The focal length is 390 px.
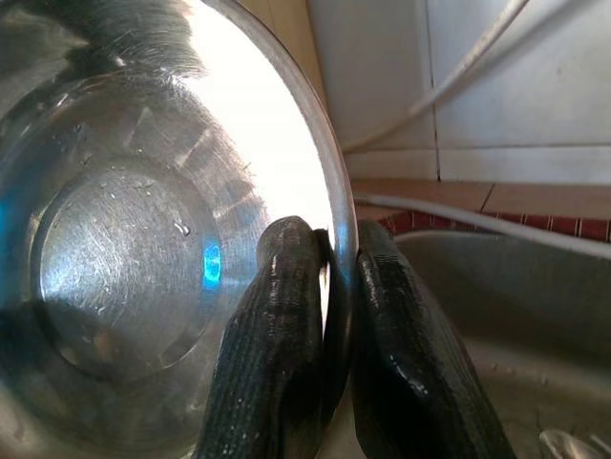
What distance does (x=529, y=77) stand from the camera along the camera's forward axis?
33.0 cm

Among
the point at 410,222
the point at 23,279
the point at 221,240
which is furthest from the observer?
the point at 410,222

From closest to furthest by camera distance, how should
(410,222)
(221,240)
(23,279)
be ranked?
(221,240)
(23,279)
(410,222)

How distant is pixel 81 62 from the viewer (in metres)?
0.133

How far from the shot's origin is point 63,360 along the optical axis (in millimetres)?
143

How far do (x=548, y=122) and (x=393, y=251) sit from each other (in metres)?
0.343

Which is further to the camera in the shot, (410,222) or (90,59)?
(410,222)

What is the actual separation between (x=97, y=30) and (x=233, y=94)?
0.053 m

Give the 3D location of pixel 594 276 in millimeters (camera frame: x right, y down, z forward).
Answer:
(220, 40, 284)

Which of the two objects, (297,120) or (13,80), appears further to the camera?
(13,80)

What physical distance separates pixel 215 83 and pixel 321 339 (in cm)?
8.7

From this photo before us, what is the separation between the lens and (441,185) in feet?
1.338

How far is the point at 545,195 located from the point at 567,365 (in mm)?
151

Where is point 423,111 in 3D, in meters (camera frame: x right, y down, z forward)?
(0.124, -0.116, 0.391)

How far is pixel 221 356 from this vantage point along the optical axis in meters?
0.062

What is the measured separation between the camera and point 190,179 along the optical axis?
12.8 centimetres

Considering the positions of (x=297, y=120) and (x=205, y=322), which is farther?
(x=205, y=322)

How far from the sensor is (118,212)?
137mm

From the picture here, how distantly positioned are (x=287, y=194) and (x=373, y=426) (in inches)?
2.52

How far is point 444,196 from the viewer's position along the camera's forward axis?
1.261 feet

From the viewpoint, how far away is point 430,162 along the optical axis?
0.414 meters

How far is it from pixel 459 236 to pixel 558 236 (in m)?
0.074

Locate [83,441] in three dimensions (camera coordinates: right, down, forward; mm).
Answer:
(-78, 77, 134)
